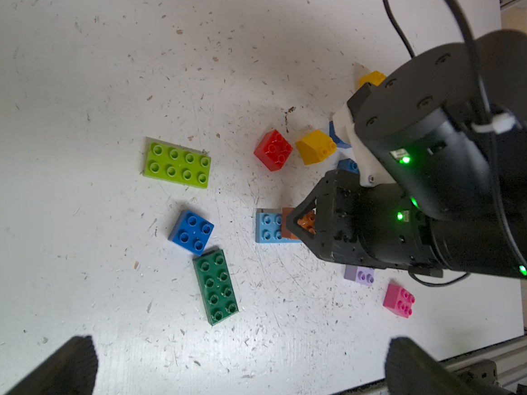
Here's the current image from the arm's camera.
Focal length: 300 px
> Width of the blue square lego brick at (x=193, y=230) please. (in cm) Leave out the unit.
3.5
